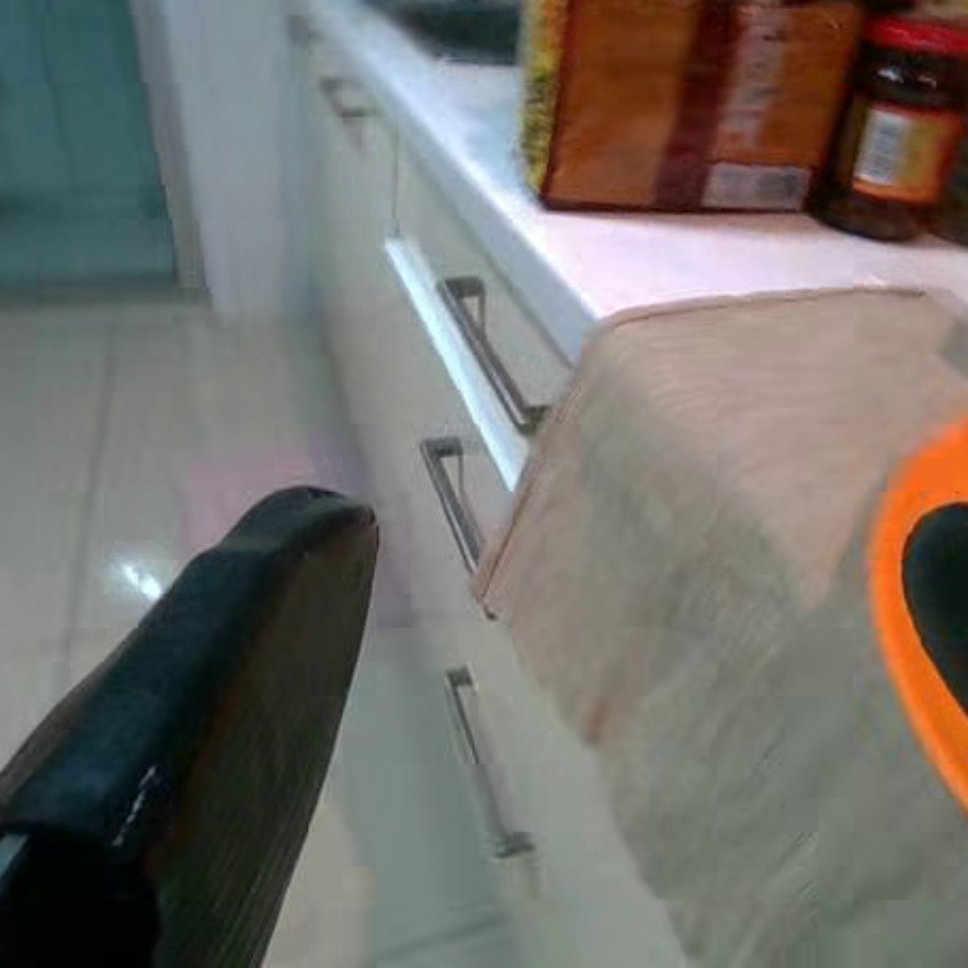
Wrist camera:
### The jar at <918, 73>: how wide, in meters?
Just about 0.059 metres.

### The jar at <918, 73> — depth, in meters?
Roughly 0.448 metres.

